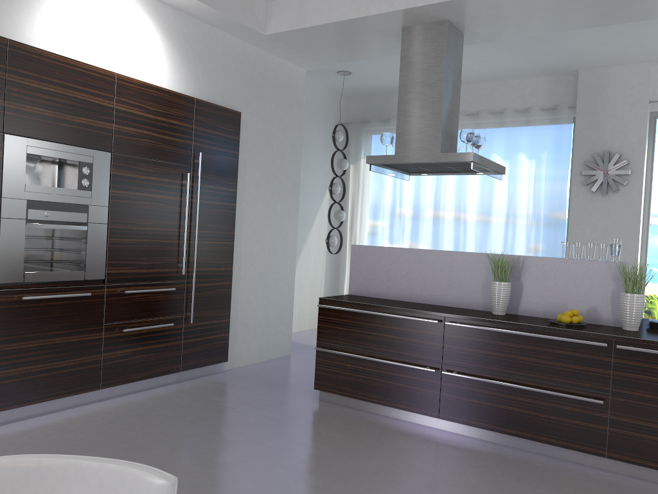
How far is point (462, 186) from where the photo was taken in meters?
7.61

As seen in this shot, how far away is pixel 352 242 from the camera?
8500 mm

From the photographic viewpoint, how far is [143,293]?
182 inches

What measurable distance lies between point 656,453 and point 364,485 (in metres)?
1.76

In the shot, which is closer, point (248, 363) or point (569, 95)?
point (248, 363)

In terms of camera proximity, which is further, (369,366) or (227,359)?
(227,359)

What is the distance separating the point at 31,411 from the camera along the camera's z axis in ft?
12.9

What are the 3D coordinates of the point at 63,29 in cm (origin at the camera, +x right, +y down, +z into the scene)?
(-185, -152, 398)

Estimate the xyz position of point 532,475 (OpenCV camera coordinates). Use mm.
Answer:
(1223, 1370, 3426)

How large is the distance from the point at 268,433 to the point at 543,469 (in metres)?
1.78

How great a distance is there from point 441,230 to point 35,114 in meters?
5.34

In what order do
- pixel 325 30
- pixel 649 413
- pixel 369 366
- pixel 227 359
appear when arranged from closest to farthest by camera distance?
pixel 649 413
pixel 369 366
pixel 325 30
pixel 227 359

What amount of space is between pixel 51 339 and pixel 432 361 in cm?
270

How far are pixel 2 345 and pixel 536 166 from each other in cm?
599

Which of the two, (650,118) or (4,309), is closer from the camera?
(4,309)

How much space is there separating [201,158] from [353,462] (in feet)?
9.61

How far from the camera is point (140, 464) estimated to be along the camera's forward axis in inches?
53.3

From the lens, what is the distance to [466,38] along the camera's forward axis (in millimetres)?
5118

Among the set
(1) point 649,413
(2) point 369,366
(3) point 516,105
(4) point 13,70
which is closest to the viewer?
(1) point 649,413

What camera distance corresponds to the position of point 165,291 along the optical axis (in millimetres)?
4804

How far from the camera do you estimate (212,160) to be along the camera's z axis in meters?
5.17

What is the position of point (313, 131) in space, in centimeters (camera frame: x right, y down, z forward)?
(-21, -163, 808)

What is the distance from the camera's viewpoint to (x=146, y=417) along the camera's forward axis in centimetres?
406
